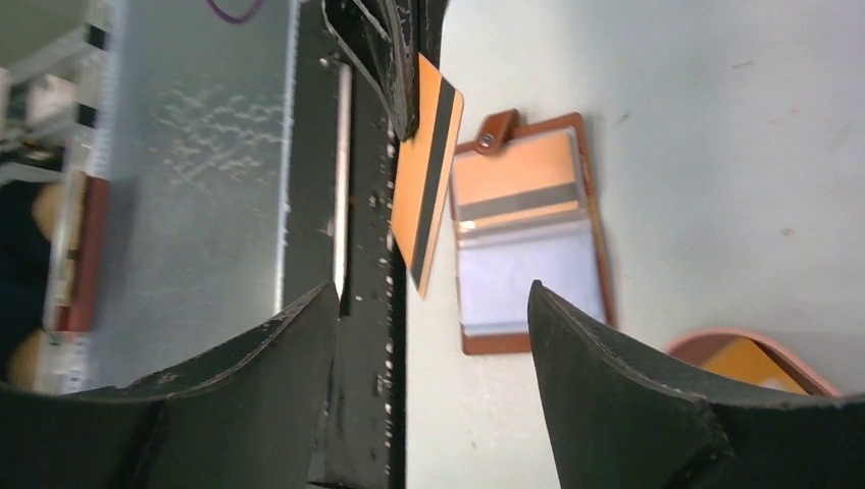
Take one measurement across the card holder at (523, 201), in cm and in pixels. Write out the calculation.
Physical span ≈ 10.1 cm
Opposite edges: (456, 237), (600, 220)
Apparent span = √((600 − 456)² + (237 − 220)²) = 145 px
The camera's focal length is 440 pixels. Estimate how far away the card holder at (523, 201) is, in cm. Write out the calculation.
Distance from the camera = focal length × physical span / apparent span = 440 × 10.1 / 145 = 30.6 cm
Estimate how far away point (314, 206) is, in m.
0.40
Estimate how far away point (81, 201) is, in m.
0.54
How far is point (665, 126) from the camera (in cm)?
28.0
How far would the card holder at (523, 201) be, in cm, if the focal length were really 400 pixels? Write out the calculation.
Distance from the camera = focal length × physical span / apparent span = 400 × 10.1 / 145 = 27.9 cm
